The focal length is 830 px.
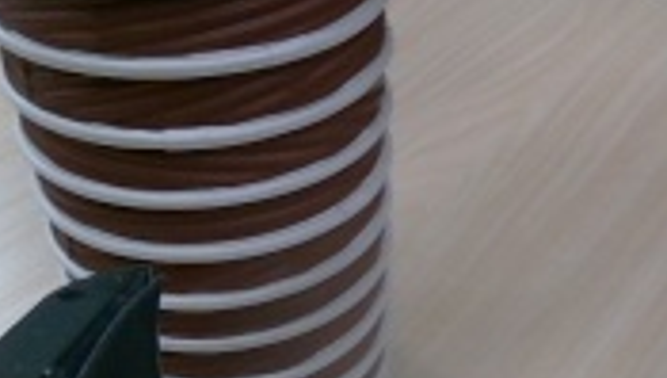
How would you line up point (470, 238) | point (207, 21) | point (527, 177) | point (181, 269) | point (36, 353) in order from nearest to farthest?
point (36, 353) < point (207, 21) < point (181, 269) < point (470, 238) < point (527, 177)

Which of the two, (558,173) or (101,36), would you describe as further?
(558,173)

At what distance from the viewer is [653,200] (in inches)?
13.19

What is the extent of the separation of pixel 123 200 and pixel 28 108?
0.026 meters

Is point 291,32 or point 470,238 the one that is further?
point 470,238

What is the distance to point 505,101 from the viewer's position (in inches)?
15.98

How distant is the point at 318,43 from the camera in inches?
6.32

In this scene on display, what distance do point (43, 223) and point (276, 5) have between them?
21.0cm

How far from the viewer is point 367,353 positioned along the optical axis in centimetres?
22.6

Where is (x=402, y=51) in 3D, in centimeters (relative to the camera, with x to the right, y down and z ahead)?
(3.8, -7.3, 45.3)

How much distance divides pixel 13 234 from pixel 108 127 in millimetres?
184

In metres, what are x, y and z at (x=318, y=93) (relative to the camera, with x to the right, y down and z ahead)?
(-0.003, -0.019, 0.168)

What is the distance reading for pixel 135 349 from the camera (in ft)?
0.291

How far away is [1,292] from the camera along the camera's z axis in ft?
0.979

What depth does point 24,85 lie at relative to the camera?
0.556 ft

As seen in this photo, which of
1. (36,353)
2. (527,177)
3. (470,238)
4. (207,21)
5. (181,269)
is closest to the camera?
(36,353)

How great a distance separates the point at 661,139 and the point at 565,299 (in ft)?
0.417

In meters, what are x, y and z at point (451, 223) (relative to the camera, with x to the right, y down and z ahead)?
(0.047, 0.014, 0.325)

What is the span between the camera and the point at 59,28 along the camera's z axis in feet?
0.506

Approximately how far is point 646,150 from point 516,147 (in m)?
0.058

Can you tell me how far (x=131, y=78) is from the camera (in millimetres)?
154

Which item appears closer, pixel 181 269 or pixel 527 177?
pixel 181 269
